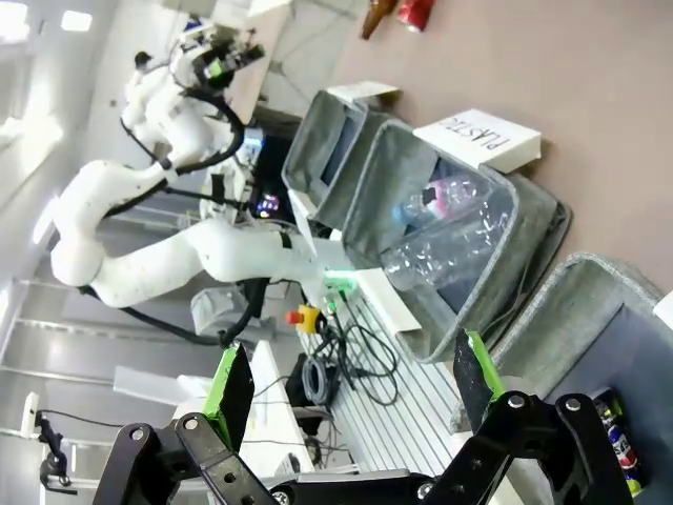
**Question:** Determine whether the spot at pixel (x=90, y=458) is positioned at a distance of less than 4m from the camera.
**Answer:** yes

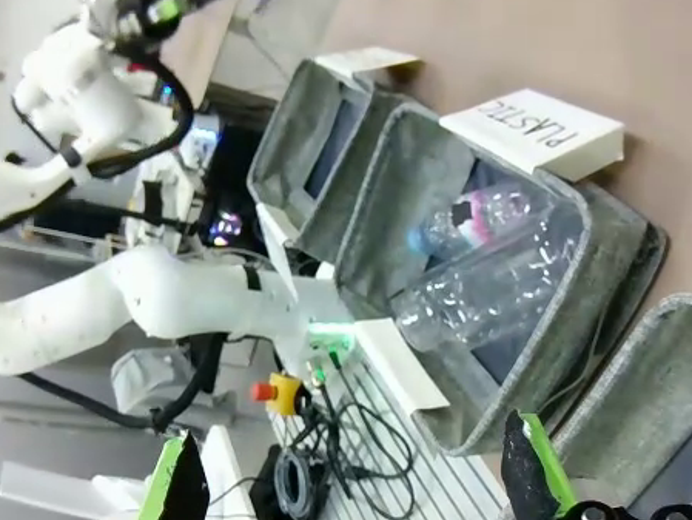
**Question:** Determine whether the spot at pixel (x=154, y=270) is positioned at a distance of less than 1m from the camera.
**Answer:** yes

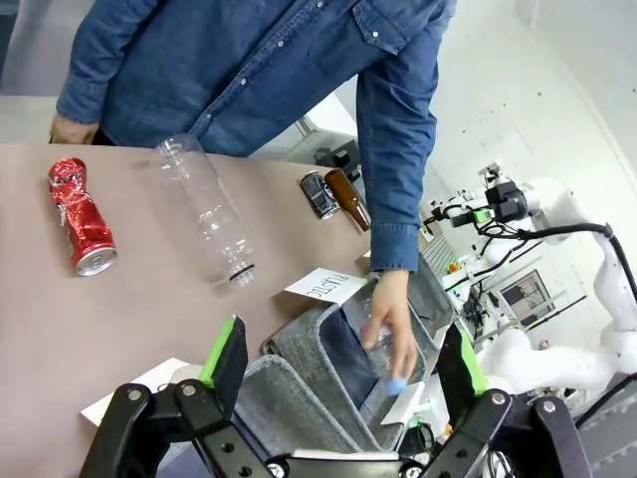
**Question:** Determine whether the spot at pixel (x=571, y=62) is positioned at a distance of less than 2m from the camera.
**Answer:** no

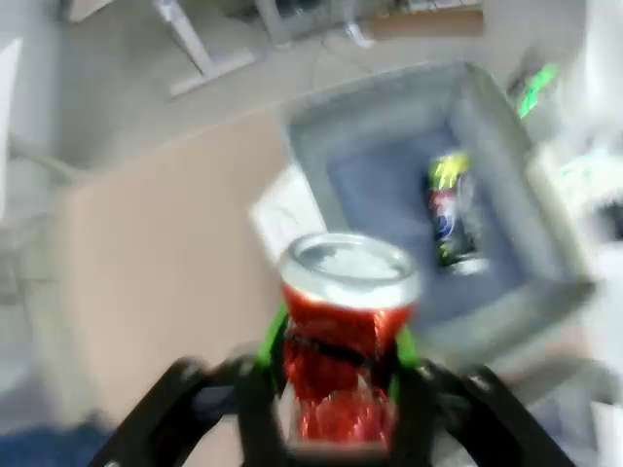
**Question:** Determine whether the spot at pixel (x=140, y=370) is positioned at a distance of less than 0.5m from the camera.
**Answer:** yes

